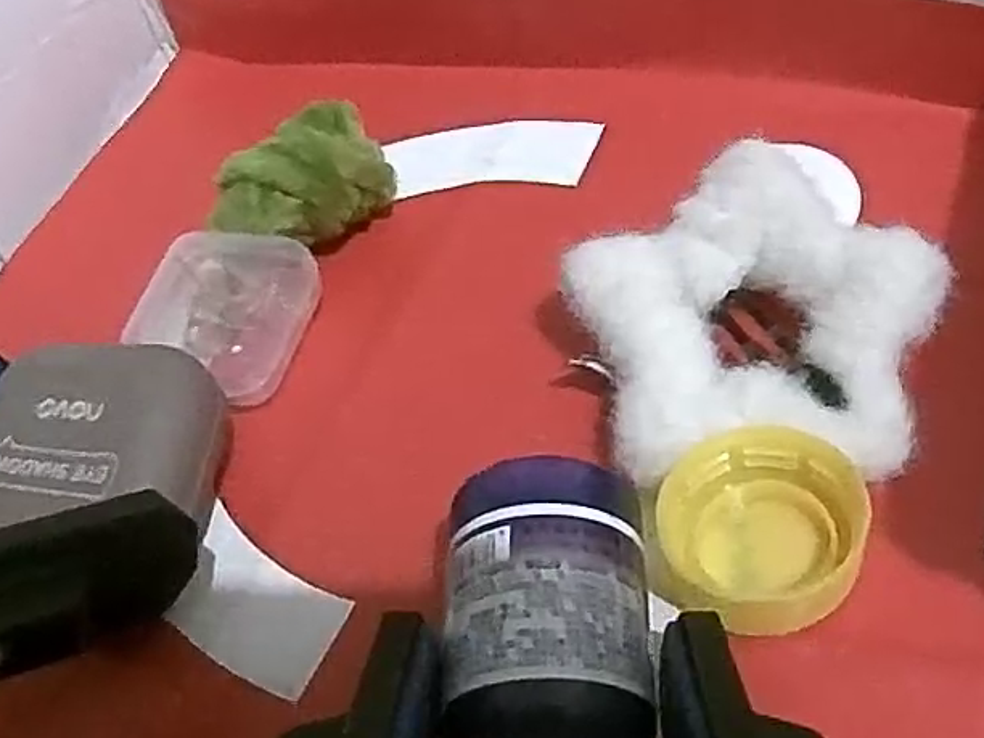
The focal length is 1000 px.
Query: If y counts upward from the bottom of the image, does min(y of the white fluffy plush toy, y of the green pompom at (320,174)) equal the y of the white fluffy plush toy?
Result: Yes.
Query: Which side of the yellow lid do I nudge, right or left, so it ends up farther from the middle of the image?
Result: Left.
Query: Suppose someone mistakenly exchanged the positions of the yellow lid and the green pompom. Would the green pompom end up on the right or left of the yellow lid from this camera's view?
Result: Right.
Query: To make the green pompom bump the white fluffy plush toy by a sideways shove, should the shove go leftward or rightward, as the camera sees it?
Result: Rightward.
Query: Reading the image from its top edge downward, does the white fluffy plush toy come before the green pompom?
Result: No.
